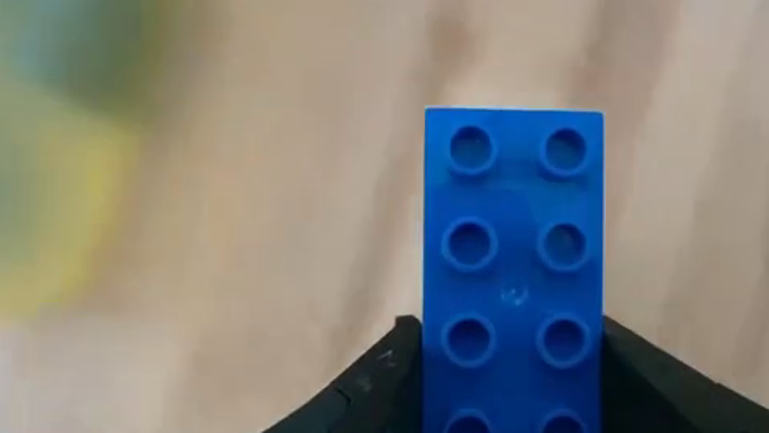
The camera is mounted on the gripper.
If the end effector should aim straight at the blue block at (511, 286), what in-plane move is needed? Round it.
0 centimetres right / 2 centimetres up
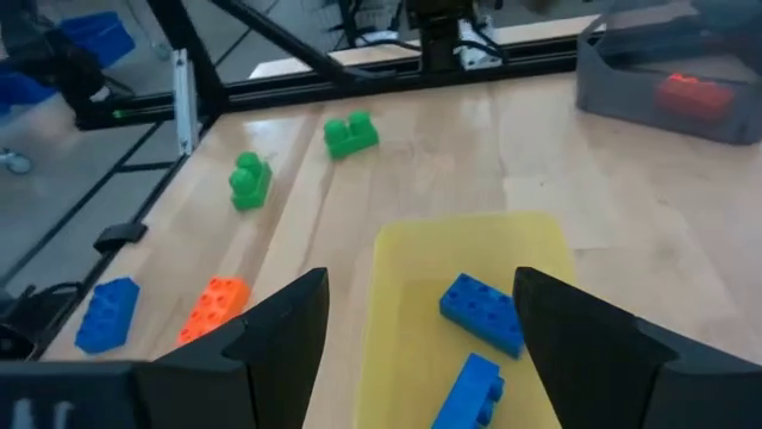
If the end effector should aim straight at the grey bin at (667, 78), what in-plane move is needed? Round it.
26 centimetres right / 5 centimetres up
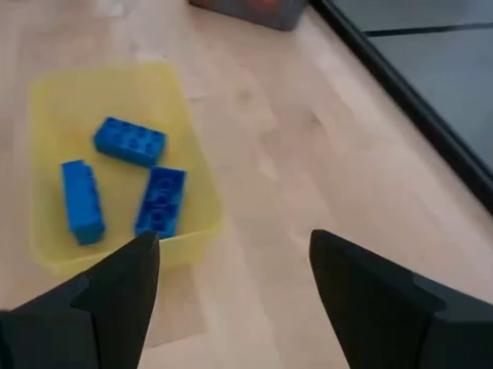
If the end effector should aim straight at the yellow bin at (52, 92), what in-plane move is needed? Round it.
14 centimetres left / 3 centimetres up
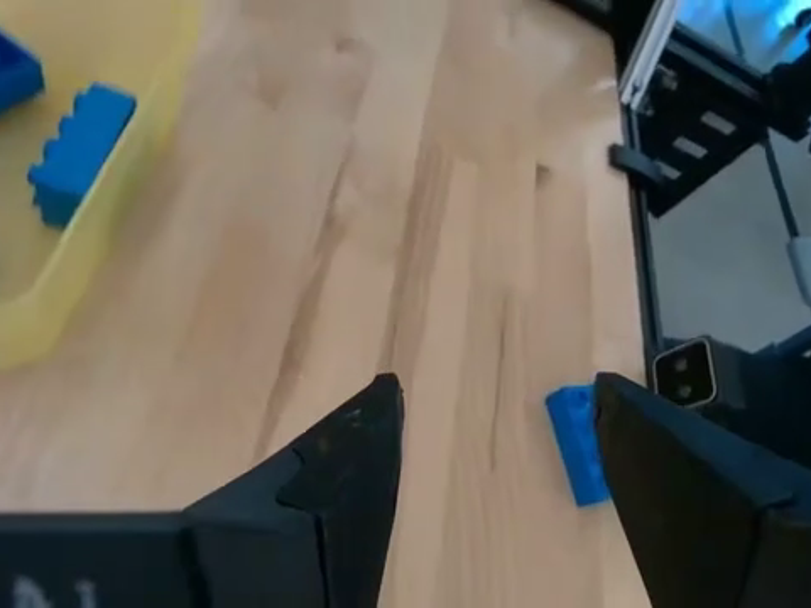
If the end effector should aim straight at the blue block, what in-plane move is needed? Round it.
6 centimetres right / 11 centimetres down
